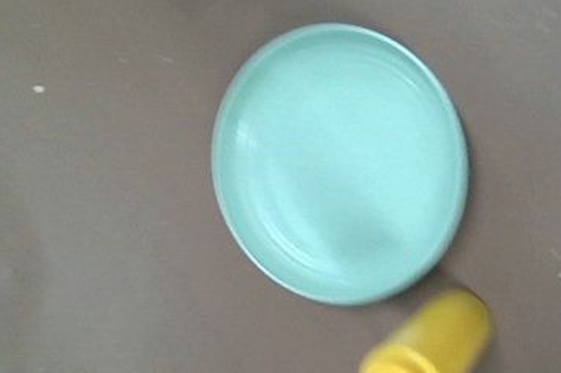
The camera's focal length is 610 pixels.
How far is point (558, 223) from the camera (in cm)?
40.7
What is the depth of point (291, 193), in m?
0.483
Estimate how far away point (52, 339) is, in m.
0.643
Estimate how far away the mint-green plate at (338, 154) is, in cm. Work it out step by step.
True size ~ 20.1 cm
Opposite edges: (339, 24), (339, 304)
Apparent size = 304 - 24 = 280 px
Depth = focal length * true size / apparent size = 610 * 20.1 / 280 = 43.8 cm
